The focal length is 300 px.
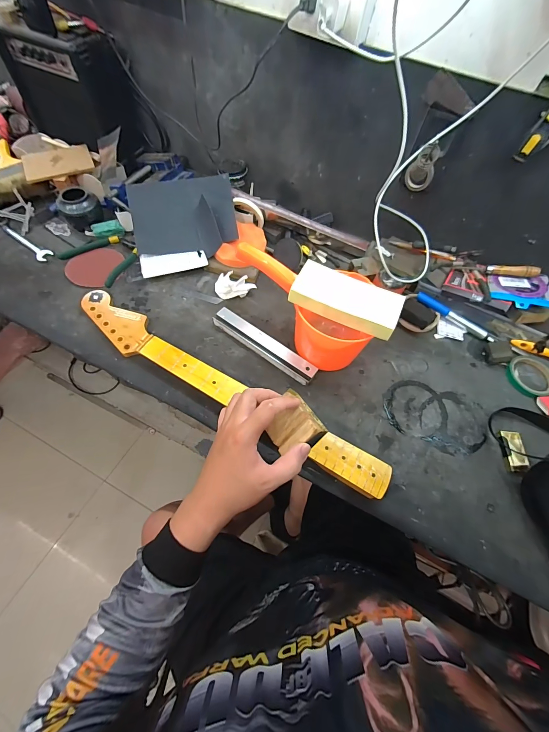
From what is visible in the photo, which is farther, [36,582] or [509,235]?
[36,582]

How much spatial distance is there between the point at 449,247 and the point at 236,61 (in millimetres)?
578

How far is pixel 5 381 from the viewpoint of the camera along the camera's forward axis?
1309 mm

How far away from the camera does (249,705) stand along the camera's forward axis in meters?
0.231

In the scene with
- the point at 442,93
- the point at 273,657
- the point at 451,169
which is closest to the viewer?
the point at 273,657

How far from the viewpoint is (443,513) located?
0.474m

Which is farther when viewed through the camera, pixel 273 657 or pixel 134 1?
pixel 134 1

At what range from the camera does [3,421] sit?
1.250 metres

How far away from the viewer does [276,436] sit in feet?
1.307

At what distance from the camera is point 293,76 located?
571 millimetres

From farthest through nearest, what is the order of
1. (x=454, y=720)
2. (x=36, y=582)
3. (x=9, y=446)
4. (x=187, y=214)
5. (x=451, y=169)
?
(x=9, y=446) → (x=36, y=582) → (x=187, y=214) → (x=451, y=169) → (x=454, y=720)

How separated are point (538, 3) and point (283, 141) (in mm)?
427

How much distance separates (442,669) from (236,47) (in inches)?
36.12

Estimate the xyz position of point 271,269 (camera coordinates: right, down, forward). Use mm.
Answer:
(-5, -169, 528)

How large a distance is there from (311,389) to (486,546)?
0.357m

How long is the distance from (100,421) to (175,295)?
0.890 meters

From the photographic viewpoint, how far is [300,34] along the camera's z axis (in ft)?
1.662

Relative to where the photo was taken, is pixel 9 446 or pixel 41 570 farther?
pixel 9 446

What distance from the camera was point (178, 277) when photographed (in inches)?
26.25

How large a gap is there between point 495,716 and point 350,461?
12.22 inches

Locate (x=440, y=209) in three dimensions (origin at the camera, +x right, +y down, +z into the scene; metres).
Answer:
(0.349, -0.328, 0.630)

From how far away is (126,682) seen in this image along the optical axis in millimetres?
315

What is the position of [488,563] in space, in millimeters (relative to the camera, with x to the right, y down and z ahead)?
(316, 290, 443)
